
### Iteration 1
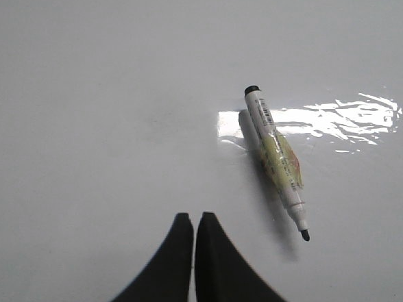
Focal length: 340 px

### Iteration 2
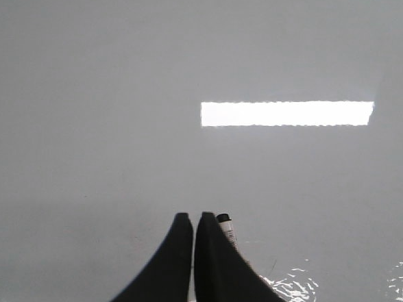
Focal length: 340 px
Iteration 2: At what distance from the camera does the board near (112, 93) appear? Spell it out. thirty-eight centimetres
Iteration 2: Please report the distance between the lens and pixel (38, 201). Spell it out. thirty-four centimetres
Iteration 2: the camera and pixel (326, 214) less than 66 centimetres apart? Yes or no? yes
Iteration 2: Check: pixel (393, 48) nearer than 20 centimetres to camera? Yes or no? no
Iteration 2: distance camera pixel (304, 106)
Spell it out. forty centimetres
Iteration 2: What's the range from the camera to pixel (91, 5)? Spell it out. forty-one centimetres
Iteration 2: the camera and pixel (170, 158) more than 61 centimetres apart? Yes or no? no
